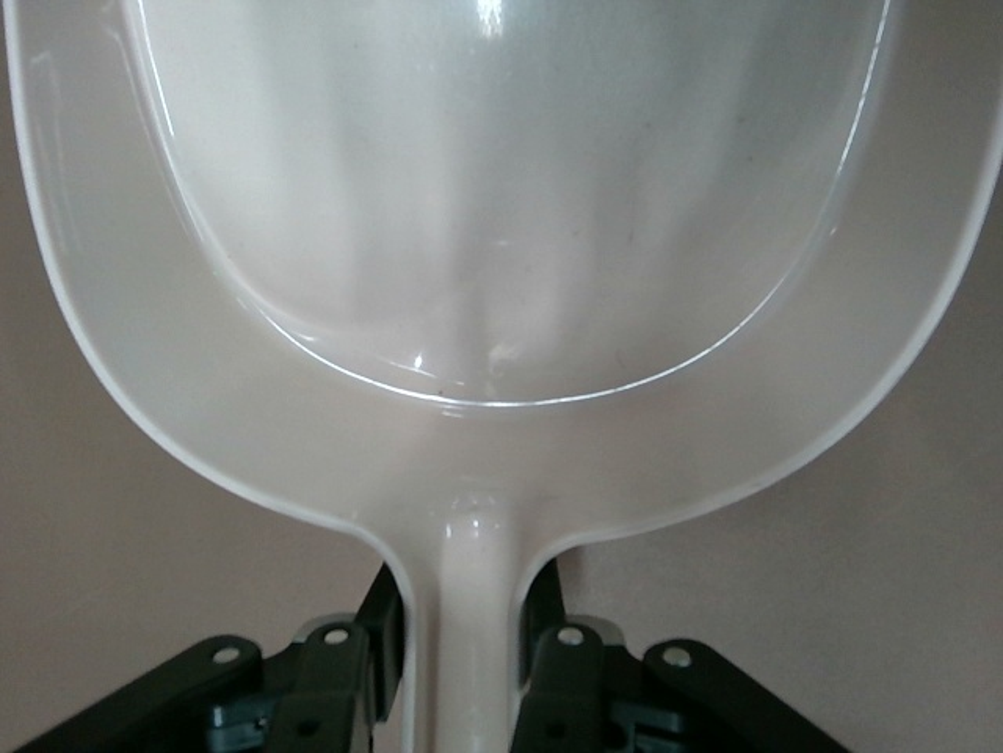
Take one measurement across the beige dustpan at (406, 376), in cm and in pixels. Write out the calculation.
Real size ~ 18.2 cm
Endpoints: (101, 376), (897, 376)
Size in pixels = 897 - 101 = 796 px
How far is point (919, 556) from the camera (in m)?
0.195
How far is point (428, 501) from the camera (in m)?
0.155
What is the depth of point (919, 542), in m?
0.194
